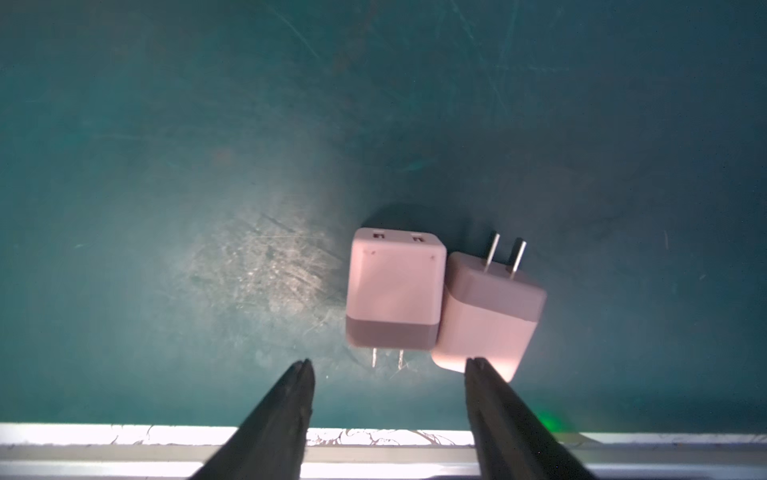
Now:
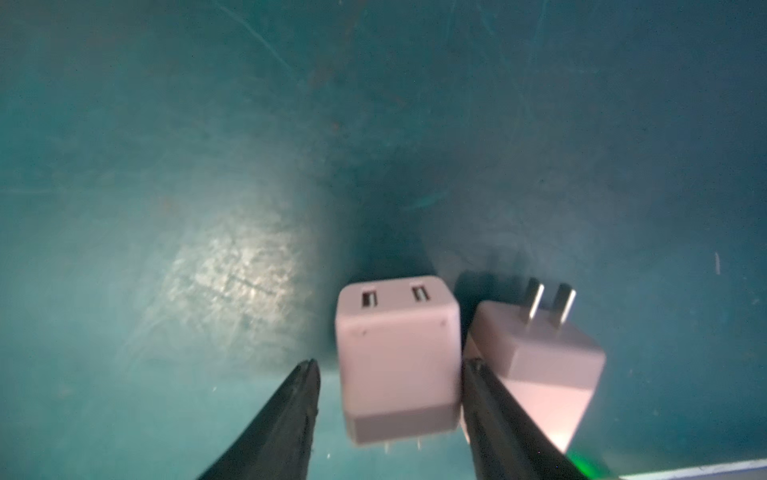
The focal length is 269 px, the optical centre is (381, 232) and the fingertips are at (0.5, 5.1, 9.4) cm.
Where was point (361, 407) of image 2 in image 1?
[360, 314]
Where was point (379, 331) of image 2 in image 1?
[384, 254]
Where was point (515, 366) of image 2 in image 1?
[471, 293]
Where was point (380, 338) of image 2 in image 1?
[384, 259]
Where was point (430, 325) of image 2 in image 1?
[423, 256]
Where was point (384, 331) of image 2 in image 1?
[388, 254]
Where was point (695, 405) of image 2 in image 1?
[650, 369]
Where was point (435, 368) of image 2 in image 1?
[422, 292]
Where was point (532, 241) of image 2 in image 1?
[501, 206]
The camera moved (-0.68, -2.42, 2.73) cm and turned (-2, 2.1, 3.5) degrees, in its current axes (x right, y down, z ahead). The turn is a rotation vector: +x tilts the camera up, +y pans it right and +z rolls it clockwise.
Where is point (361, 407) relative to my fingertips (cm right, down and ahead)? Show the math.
Same point in image 1: (360, 314)
Lens distortion: small
Corrected for the turn = (360, 314) rotated by (2, -2.1, -3.5) degrees = (355, 306)
Shift in y = 306 - 407 = -101 px
Pixels from centre = 306 - 232 = 74 px
Depth = (focal length * move down - pixels from centre * move ahead) / shift = (269 * (-2.42) - 74 * 2.73) / (-101) = (-650.98 - 202.02) / (-101) = -853 / (-101) = 8.4 cm
Right of the camera ≈ -0.6 cm
Down from the camera ≈ 5.1 cm
From the fingertips = (right, down, depth) - fingertips = (-0.6, 5.1, 8.4) - (0.5, 5.1, 9.4) = (-1.1, 0.0, -1.0) cm
Would the fingertips close on that exact spot? yes
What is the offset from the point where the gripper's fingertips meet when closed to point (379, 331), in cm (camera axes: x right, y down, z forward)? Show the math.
Same point in image 1: (384, 254)
Lens distortion: small
Corrected for the turn = (384, 254) rotated by (2, -2.1, -3.5) degrees = (375, 245)
Shift in y = 245 - 331 = -86 px
Pixels from centre = 245 - 232 = 13 px
Depth = (focal length * move down - pixels from centre * move ahead) / shift = (269 * (-2.42) - 13 * 2.73) / (-86) = (-650.98 - 35.49) / (-86) = -686.47 / (-86) = 8.0 cm
Right of the camera ≈ -0.1 cm
Down from the camera ≈ 2.7 cm
From the fingertips = (right, down, depth) - fingertips = (-0.1, 2.7, 8.0) - (0.5, 5.1, 9.4) = (-0.6, -2.4, -1.4) cm
Would the fingertips close on that exact spot? no
